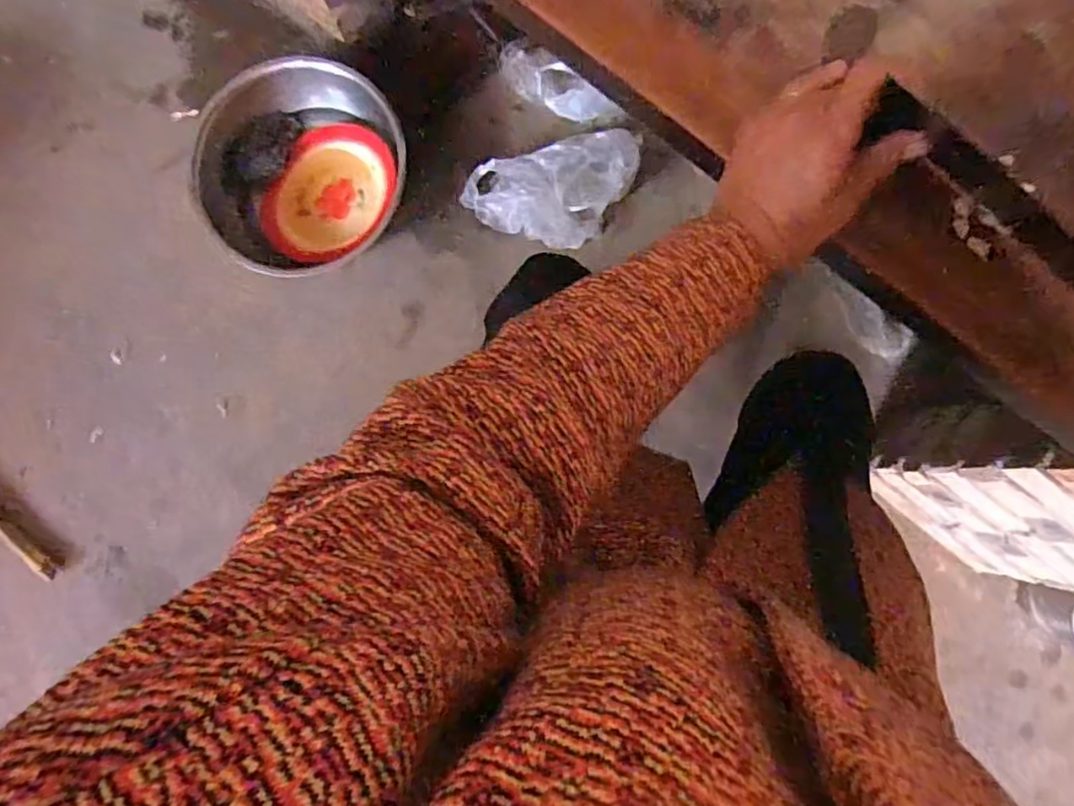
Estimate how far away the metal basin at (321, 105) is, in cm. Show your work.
Edge pixels: (294, 55), (294, 278)
Physical span ≈ 34.5 cm
Span in the image = 278 - 55 = 223 px
Focal length ≈ 650 px
Depth = focal length · physical span / span in the image = 650 · 34.5 / 223 = 100.6 cm
